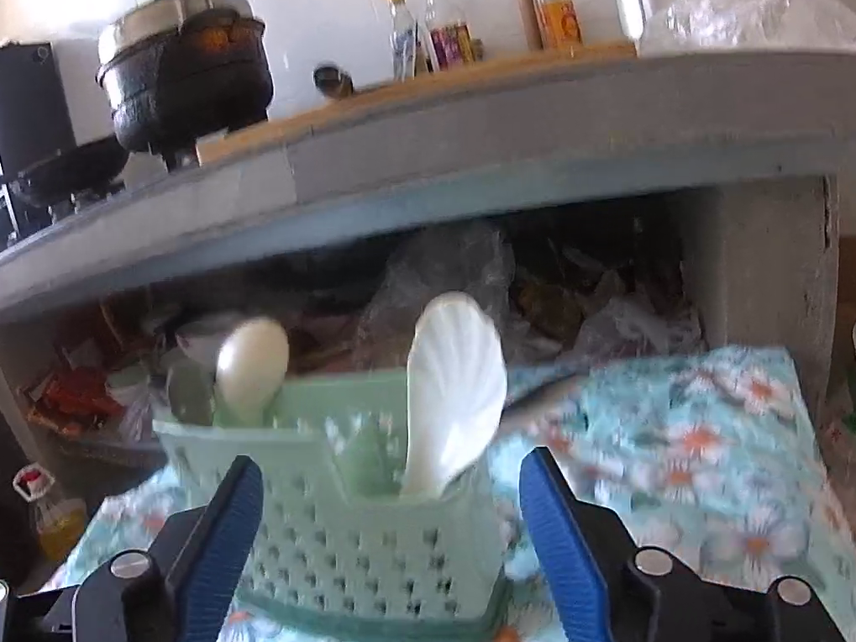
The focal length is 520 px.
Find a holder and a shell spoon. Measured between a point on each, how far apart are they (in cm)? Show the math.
Holder: at (360, 504), depth ≈ 22.1 cm
Shell spoon: at (457, 395), depth ≈ 22.5 cm
Gap in the image plane ≈ 6.5 cm
Depth gap = 22.5 − 22.1 = 0.4 cm
Distance = √(gap in the image plane² + depth gap²) = √(6.5² + 0.4²) = 6.5 cm
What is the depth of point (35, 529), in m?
0.892
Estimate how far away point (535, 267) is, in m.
0.788
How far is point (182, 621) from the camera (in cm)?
6.6
